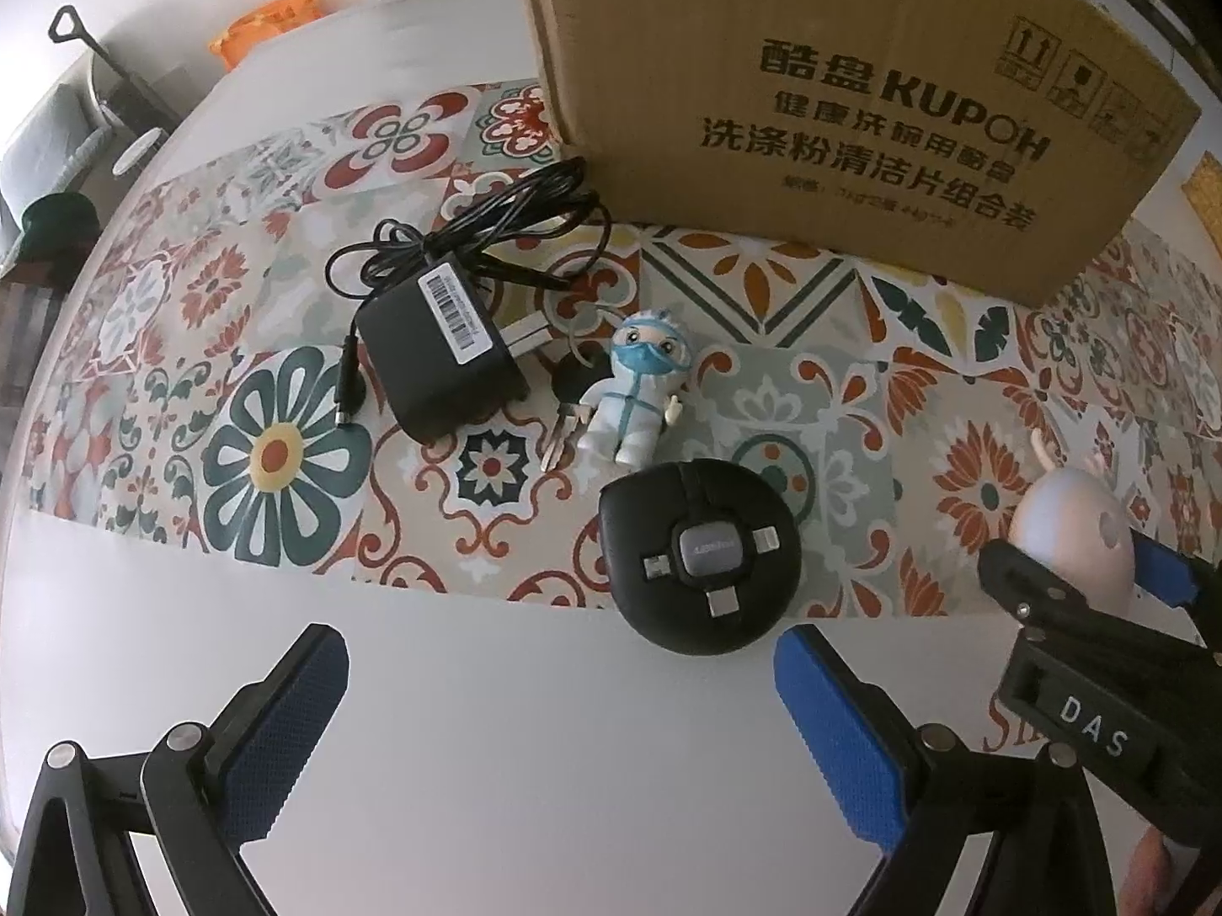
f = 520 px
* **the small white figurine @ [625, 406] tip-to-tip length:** 1.8 inches.
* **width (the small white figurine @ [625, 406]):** 0.9 inches.
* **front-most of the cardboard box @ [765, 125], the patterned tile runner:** The cardboard box.
